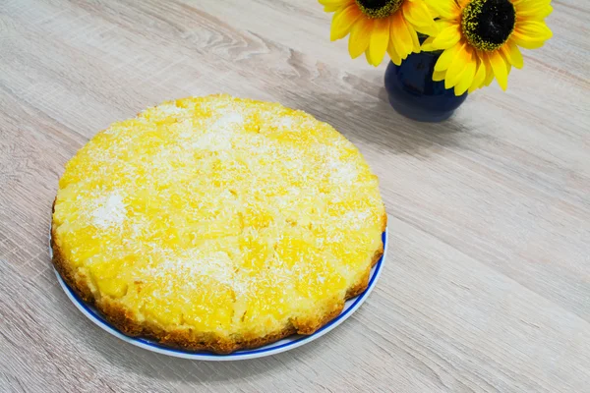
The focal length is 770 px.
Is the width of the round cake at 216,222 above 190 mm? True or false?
True.
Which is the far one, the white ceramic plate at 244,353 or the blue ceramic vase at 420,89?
blue ceramic vase
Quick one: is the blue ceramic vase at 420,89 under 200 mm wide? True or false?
True.
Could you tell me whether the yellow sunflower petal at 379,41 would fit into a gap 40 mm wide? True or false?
True.
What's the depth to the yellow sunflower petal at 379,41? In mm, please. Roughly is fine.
674
